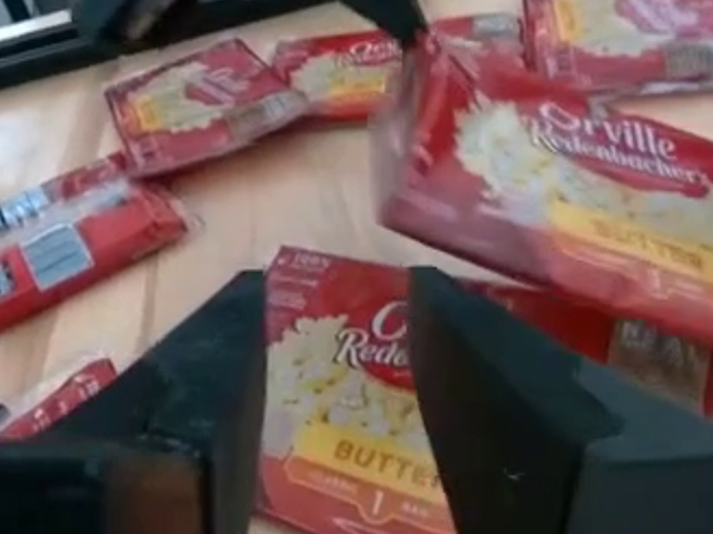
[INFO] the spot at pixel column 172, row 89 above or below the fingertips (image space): above
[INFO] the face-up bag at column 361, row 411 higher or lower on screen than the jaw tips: lower
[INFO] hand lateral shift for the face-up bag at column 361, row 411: 1.9 centimeters right
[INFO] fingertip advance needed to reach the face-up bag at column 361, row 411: 8.1 centimeters
